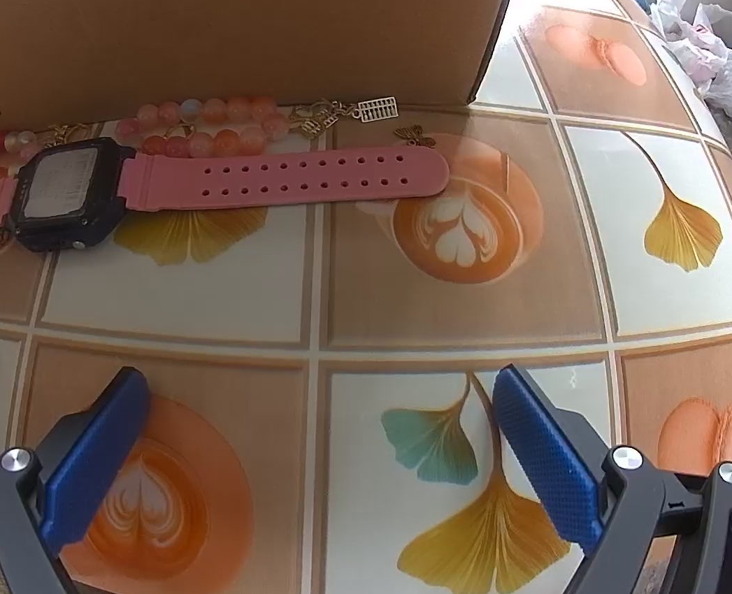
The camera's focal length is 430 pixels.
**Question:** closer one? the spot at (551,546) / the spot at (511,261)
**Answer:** The spot at (551,546)

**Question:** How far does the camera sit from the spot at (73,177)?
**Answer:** Roughly 4.4 in

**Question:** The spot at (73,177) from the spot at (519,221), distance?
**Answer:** Roughly 5.8 in

